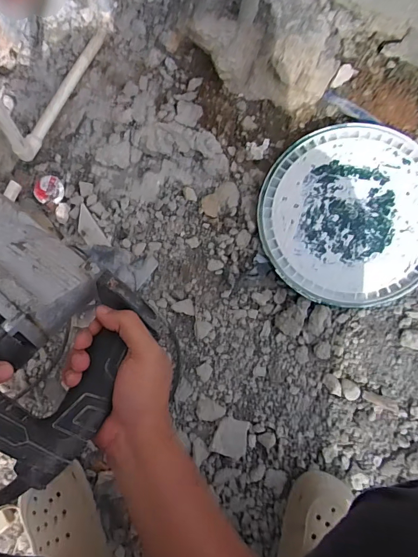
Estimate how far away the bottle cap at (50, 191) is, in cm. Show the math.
Opposite edges: (33, 189), (64, 189)
Real span ≈ 5.8 cm
Apparent span = 64 - 33 = 31 px
Focal length ≈ 380 px
Depth = focal length * real span / apparent span = 380 * 5.8 / 31 = 71.1 cm
